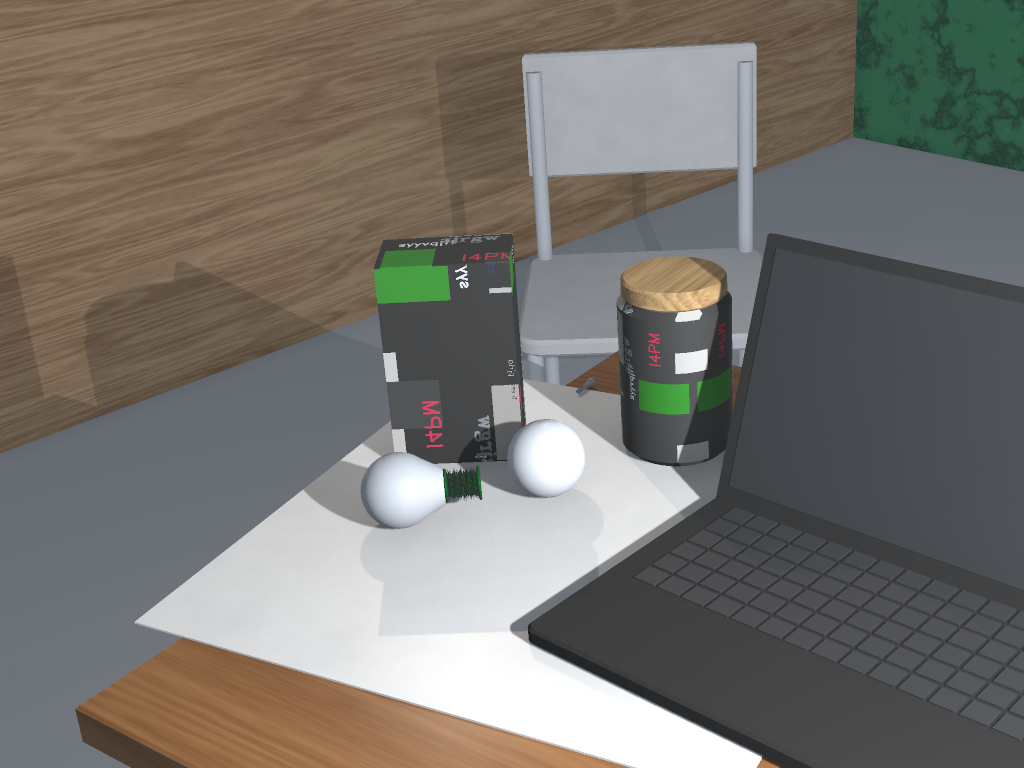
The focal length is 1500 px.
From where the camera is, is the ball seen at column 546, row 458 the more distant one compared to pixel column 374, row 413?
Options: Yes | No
No
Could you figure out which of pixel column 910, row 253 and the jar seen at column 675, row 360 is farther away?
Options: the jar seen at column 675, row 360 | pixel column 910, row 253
pixel column 910, row 253
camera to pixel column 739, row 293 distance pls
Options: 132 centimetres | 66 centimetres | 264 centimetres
264 centimetres
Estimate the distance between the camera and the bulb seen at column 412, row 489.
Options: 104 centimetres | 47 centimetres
104 centimetres
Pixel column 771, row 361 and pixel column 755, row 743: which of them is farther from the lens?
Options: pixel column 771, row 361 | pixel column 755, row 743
pixel column 771, row 361
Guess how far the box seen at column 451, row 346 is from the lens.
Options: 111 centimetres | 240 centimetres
111 centimetres
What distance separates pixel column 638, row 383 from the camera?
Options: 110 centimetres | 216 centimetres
110 centimetres
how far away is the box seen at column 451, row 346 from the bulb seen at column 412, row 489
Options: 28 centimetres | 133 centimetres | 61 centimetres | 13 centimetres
13 centimetres
